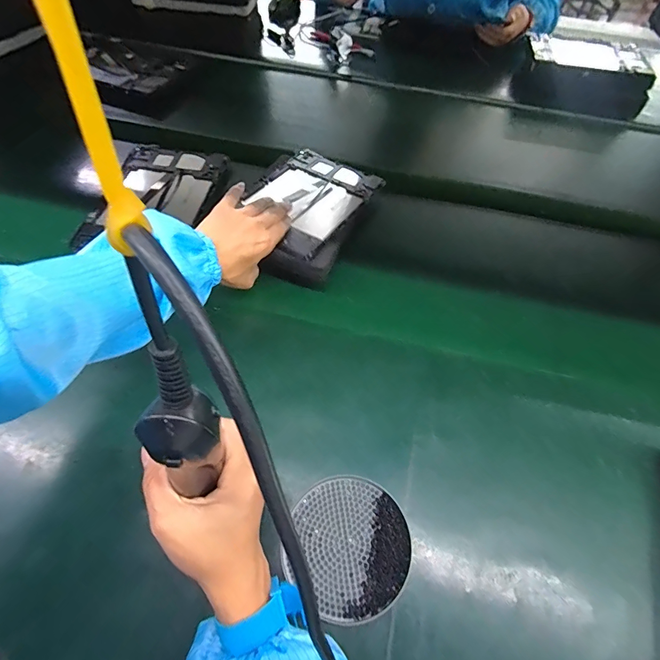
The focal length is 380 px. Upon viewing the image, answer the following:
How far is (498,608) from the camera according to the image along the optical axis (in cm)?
30.9

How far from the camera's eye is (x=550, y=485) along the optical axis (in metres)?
0.357

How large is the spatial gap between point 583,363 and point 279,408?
366mm

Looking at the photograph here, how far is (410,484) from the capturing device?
365 mm

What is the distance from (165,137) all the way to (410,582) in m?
0.766

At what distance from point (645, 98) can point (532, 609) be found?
3.131 ft

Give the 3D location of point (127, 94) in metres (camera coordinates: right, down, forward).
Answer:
(-0.364, -0.424, 0.710)

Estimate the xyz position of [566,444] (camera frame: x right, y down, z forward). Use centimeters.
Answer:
(24.3, 11.8, 37.8)

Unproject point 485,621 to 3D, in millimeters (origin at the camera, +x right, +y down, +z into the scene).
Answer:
(131, 245, 304)

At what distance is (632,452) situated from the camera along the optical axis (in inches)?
14.76

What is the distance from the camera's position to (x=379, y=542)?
32.7 cm

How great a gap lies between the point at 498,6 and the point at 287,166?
83.7 cm

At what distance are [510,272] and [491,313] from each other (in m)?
0.091

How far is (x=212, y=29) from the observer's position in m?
0.846

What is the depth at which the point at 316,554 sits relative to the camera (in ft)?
1.064

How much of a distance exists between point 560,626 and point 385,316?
1.102ft

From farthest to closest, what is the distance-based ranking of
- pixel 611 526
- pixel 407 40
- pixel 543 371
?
pixel 407 40 > pixel 543 371 > pixel 611 526

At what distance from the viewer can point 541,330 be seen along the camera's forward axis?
475 millimetres

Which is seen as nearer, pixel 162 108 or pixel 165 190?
pixel 165 190

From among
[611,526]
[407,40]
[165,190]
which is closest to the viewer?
[611,526]

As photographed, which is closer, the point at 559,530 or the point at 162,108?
the point at 559,530

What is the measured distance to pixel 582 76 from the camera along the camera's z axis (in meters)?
0.757

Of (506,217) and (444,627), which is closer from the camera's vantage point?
(444,627)
